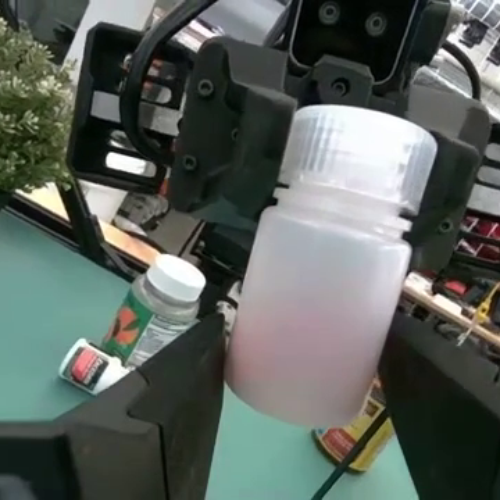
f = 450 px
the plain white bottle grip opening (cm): 3.1
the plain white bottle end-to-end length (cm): 6.2
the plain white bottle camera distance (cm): 8.4
